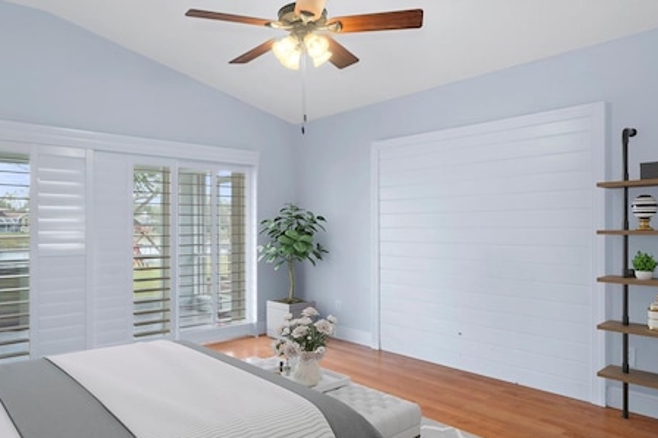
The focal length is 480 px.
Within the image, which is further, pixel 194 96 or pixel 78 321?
pixel 194 96

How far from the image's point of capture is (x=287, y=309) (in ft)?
17.6

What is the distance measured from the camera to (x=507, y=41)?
3862 mm

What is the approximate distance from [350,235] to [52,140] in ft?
10.5

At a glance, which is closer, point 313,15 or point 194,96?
point 313,15

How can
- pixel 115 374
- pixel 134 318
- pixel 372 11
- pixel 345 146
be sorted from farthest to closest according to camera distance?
pixel 345 146 > pixel 134 318 > pixel 372 11 > pixel 115 374

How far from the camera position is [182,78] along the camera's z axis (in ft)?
16.4

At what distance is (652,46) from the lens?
3.52 metres

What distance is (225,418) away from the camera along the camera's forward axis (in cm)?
182

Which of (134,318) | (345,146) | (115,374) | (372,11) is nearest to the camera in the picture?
(115,374)

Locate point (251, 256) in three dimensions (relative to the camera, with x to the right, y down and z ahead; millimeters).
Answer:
(-937, 454, 5646)

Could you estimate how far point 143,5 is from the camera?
12.5ft

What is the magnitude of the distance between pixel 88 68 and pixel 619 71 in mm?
4380

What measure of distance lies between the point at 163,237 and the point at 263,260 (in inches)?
51.8

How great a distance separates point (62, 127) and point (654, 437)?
5063 millimetres

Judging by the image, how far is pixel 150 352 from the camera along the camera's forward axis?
2817 mm

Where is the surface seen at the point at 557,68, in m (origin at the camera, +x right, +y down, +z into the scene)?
(1.77, -1.17, 3.96)

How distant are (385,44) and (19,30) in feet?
10.2

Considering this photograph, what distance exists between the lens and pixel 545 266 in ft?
13.1

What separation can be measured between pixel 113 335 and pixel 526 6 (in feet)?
14.4

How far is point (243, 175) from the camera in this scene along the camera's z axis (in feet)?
18.5

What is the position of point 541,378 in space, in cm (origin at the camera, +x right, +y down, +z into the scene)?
(171, 130, 399)

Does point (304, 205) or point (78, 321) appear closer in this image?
point (78, 321)
